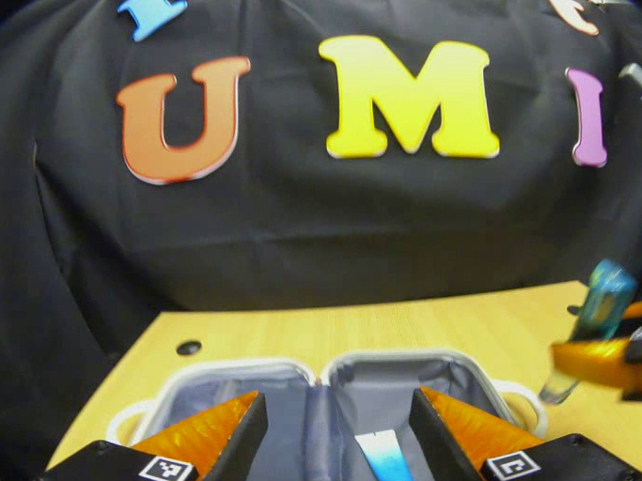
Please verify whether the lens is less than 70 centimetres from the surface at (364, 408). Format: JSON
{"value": true}
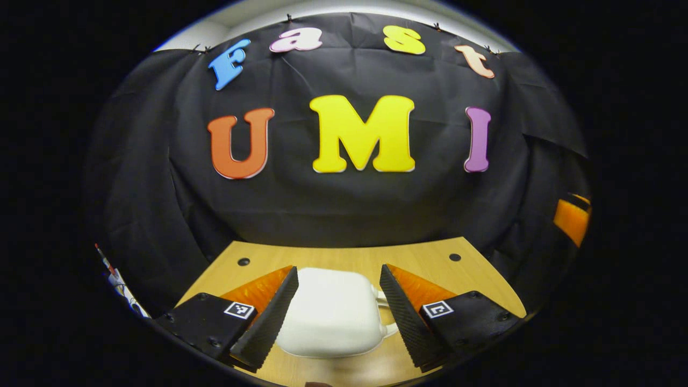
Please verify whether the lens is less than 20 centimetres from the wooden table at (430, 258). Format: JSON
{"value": false}
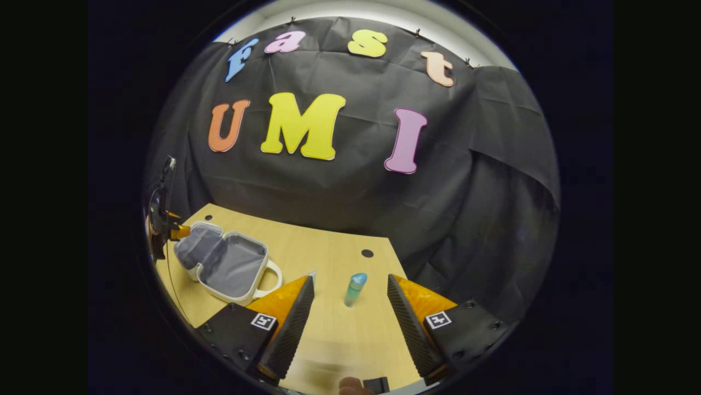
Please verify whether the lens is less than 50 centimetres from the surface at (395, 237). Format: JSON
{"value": false}
